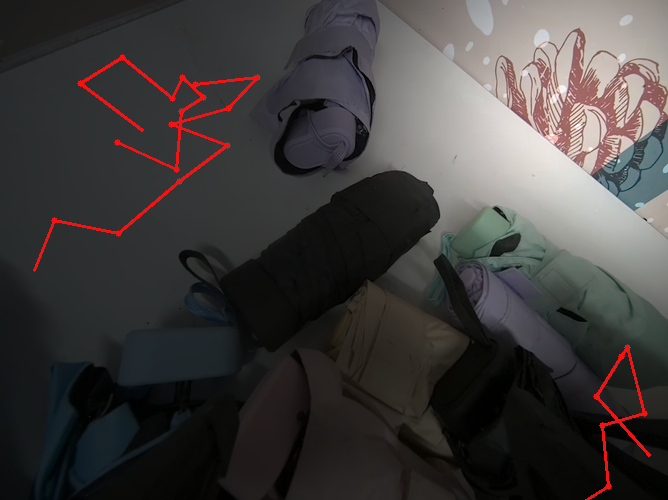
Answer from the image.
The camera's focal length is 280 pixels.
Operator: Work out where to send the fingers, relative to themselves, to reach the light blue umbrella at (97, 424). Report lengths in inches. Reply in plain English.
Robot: 4.3 inches left, 0.9 inches down and 0.3 inches forward in the gripper frame.
